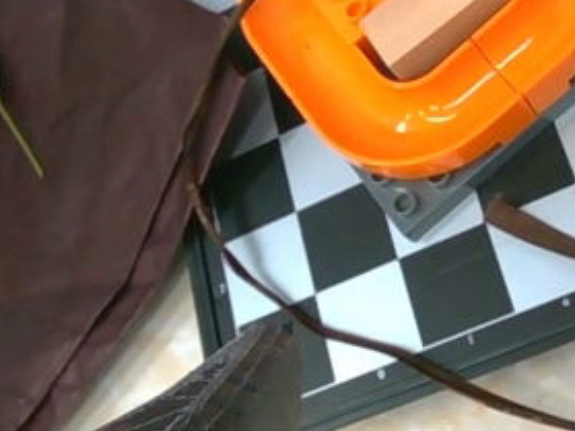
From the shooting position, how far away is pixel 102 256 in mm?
406

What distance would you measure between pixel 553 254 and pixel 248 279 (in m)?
0.12

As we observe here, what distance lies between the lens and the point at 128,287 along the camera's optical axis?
39.2 cm

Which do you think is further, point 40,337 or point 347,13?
point 40,337

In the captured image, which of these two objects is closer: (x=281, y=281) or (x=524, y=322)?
(x=524, y=322)

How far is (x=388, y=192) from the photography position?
32.7cm

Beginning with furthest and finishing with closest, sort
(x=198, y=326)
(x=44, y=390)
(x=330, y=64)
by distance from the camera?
(x=44, y=390) → (x=198, y=326) → (x=330, y=64)

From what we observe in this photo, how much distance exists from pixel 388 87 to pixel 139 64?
14.2 cm

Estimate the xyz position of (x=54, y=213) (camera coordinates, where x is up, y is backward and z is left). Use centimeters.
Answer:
(0.1, -43.9, 10.5)

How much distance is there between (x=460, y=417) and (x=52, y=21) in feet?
0.99

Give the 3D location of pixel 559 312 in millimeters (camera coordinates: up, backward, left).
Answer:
(-33, -290, -91)

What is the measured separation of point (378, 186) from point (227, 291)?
0.252ft

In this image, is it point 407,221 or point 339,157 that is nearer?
point 407,221

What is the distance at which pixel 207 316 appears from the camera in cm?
36.2

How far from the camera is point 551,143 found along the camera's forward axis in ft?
1.01

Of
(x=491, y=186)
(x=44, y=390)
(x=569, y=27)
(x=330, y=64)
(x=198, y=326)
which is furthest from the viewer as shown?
(x=44, y=390)

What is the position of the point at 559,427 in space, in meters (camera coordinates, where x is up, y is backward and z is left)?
(-0.071, -0.286, -0.090)

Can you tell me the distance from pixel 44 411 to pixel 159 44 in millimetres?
164

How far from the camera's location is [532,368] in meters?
0.30

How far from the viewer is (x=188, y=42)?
0.38 m

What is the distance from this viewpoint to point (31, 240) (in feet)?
1.45

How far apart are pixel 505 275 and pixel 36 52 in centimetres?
29.3

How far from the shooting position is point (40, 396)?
40.0cm
